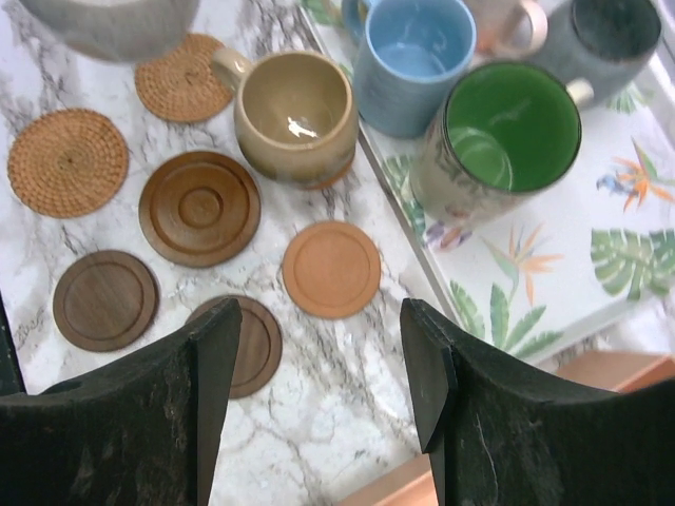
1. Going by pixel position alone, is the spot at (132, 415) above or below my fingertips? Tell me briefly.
The spot at (132, 415) appears below the fingertips in the picture.
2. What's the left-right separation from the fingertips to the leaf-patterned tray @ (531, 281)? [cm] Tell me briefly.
Looks like 19.0 centimetres right.
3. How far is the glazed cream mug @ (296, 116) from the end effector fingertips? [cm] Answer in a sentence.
I'd put it at 28.0 centimetres.
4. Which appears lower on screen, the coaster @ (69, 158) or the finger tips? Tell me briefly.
The finger tips are lower in the image.
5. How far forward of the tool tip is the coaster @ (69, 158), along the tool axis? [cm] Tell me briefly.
About 23.7 centimetres along the axis.
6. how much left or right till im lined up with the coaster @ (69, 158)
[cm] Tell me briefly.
24.2 centimetres left to line up with the coaster @ (69, 158).
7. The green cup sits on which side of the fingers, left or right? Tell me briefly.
Easy: right.
